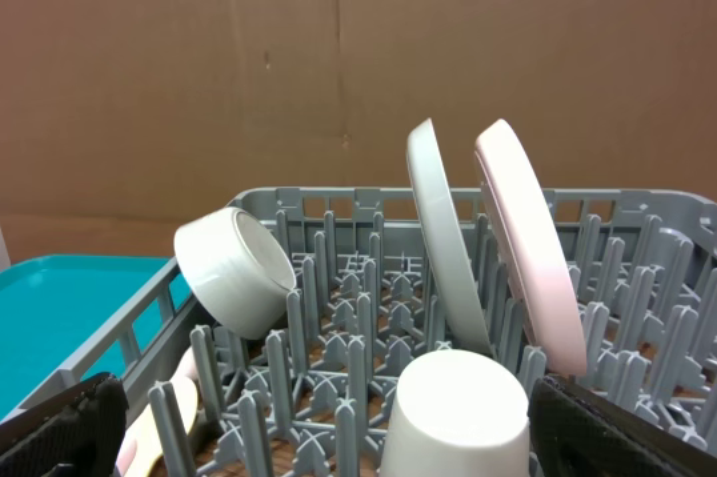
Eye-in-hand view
> Along the approach axis only, how far from the fingertips to the white plate at pixel (435, 207)?
1. 0.092m
2. 0.048m
3. 0.329m
4. 0.174m
4
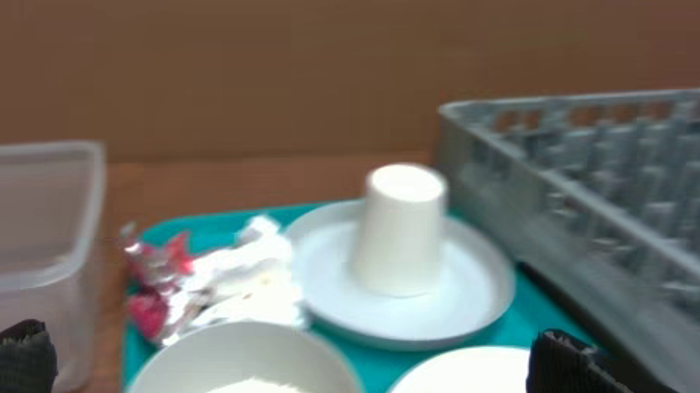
> Along the approach axis only, how far from the fingertips to the white plate at pixel (423, 322)?
1. 1.002m
2. 0.353m
3. 0.595m
4. 0.210m
4
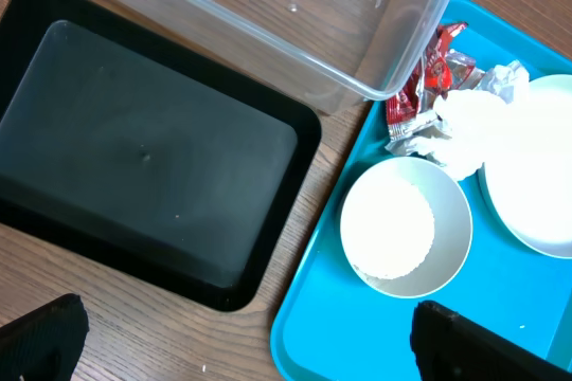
> Along the approach axis only, how far from the fingertips to the small pale ceramic bowl at pixel (414, 169)?
1. 0.218m
2. 0.144m
3. 0.330m
1
